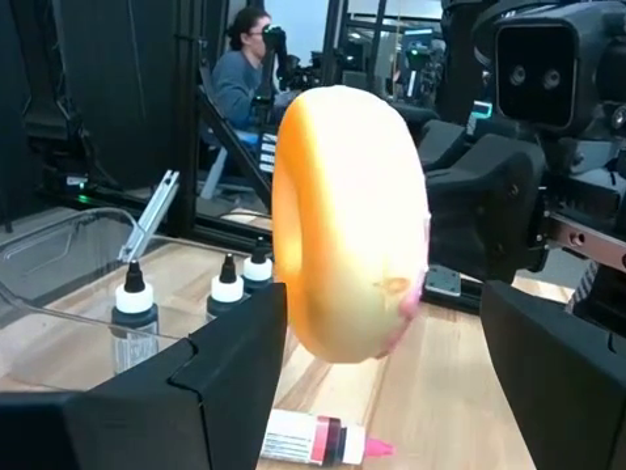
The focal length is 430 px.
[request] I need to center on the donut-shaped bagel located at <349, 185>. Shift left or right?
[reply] left
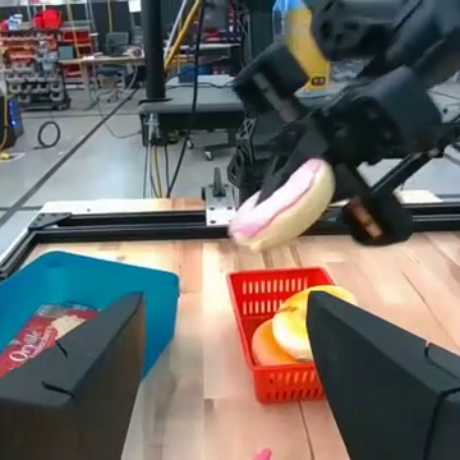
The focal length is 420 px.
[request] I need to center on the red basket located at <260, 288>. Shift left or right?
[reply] right
